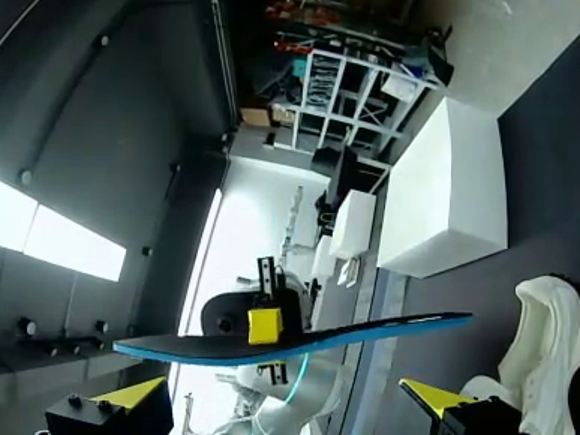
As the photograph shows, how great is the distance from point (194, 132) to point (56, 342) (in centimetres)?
395.4

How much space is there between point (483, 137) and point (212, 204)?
4.806 m

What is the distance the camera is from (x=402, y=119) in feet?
12.621

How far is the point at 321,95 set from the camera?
3805 mm

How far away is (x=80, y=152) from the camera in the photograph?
8.582ft

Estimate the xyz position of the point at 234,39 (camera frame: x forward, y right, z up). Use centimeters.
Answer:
(386.8, -74.3, 251.9)

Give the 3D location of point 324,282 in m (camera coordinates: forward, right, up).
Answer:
(2.768, 0.311, -0.580)

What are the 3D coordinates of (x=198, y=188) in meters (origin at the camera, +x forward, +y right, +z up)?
(5.184, -1.535, 0.524)

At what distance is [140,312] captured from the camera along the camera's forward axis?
178.01 inches

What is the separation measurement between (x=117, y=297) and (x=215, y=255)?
1.686m

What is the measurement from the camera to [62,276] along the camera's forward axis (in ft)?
8.479

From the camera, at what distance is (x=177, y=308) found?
4.611 m

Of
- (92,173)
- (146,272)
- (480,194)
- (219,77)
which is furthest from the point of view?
(146,272)

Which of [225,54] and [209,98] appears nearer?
[225,54]

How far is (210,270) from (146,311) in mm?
1273

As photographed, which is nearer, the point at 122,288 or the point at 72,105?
the point at 72,105

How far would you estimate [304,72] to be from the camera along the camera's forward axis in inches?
133.48

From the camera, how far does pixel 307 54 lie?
10.215ft

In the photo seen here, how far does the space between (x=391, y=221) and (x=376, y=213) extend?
0.781m

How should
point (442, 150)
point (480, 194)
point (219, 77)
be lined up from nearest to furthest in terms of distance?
1. point (480, 194)
2. point (442, 150)
3. point (219, 77)

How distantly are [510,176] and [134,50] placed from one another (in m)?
3.767

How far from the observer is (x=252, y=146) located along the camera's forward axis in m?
5.422

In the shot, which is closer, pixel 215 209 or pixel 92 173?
pixel 92 173
